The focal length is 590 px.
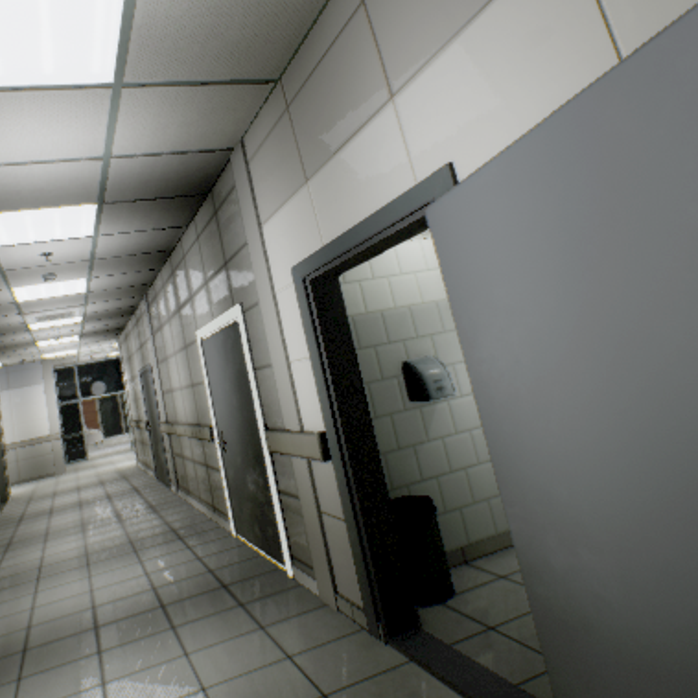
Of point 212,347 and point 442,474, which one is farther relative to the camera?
point 212,347

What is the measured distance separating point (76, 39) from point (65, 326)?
9738mm

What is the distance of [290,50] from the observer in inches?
122

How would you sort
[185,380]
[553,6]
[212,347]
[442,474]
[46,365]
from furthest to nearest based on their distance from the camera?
[46,365]
[185,380]
[212,347]
[442,474]
[553,6]

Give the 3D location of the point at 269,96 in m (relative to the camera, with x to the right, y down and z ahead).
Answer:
(-0.51, -1.65, 3.62)

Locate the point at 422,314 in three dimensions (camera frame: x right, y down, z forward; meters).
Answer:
(0.54, -0.30, 4.75)

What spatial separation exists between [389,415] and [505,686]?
6.11 feet

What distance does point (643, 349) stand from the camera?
148cm

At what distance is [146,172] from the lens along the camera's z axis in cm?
431

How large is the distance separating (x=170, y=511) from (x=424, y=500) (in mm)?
5315

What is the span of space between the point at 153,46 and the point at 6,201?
2.30m

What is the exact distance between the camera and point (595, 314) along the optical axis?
1.60 m

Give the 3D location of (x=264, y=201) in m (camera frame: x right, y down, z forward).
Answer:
(-0.61, -1.05, 4.04)

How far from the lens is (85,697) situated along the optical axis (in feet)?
11.4

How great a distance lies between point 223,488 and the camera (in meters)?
6.67

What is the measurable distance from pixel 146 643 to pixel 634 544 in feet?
11.4

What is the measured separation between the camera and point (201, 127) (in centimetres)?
378

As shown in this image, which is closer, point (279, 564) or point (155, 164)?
point (155, 164)

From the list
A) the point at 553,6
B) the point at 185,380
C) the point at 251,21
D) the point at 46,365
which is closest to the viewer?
the point at 553,6

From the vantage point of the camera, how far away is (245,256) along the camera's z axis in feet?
15.2

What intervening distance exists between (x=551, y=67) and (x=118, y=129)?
276 centimetres

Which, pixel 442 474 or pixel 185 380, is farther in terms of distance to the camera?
pixel 185 380

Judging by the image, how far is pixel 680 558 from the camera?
157cm
